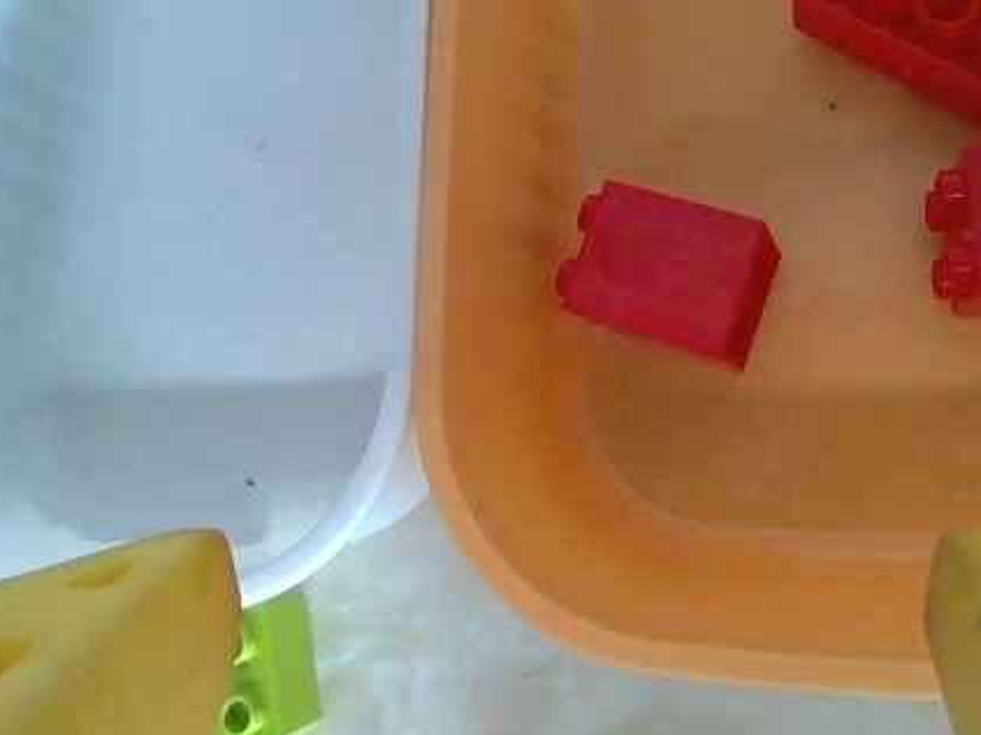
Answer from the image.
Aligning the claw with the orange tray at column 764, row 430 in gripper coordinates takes 44 mm to the right and 64 mm down.
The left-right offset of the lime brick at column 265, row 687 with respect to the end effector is 75 mm to the left.
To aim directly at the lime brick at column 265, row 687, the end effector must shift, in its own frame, down.
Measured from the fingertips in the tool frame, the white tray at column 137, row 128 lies 139 mm to the left, 23 mm down and 206 mm forward.
